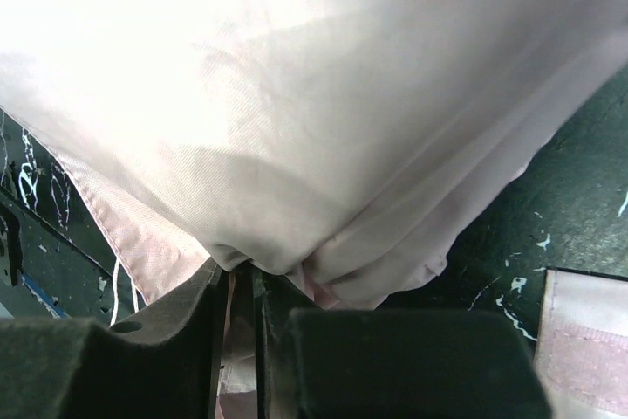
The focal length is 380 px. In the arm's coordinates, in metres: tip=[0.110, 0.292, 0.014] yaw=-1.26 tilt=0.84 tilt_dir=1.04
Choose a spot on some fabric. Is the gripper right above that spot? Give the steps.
Fabric: pixel (583, 335)
Spot straight below the gripper: (254, 250)
Offset right in the picture ≈ 0.106 m
Offset up in the picture ≈ 0.002 m
Picture right, in the arm's axes = (cos(yaw), sin(yaw)) = (cos(-1.26), sin(-1.26)) = (0.306, -0.952)
Picture up, in the arm's axes = (-sin(yaw), cos(yaw)) = (0.952, 0.306)
Move = offset right × picture right + offset up × picture up = 0.106 × (0.306, -0.952) + 0.002 × (0.952, 0.306) = (0.034, -0.100) m
Goal = tip + move = (0.110, 0.292) + (0.034, -0.100) = (0.144, 0.192) m
Distance to move = √(0.034² + (-0.100)²) = 0.106 m
Lined up (within 0.02 m)? 0.106 ≥ 0.02, so no
